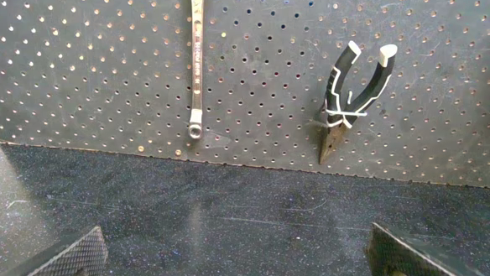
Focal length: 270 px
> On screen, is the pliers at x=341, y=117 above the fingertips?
yes
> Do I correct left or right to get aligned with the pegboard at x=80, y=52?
left
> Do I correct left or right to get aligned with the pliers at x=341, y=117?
right
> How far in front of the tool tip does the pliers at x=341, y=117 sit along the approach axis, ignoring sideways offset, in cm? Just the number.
22.4
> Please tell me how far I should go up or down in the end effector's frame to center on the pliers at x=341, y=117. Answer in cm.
down 4.0
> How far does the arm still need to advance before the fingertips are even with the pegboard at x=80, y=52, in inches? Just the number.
10.1
